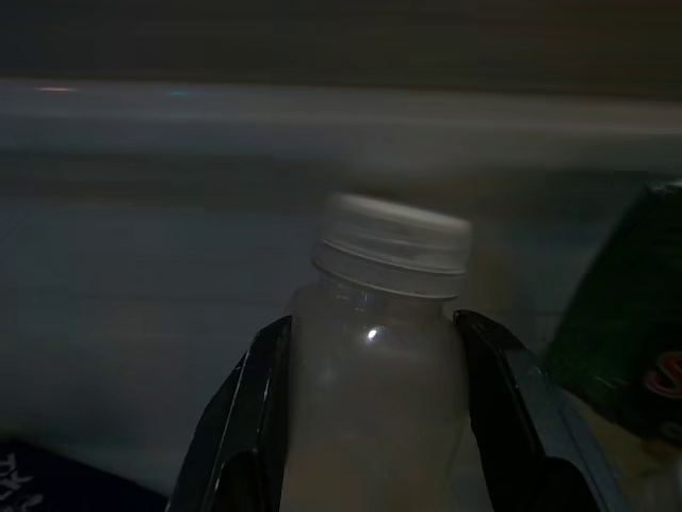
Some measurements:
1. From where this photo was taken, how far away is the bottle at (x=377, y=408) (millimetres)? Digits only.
91
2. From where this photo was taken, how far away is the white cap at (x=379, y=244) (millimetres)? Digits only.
88
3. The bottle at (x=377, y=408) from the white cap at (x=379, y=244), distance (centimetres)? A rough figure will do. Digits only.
3
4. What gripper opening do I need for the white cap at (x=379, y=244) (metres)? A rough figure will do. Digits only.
0.02
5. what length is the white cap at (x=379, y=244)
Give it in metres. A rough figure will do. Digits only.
0.03
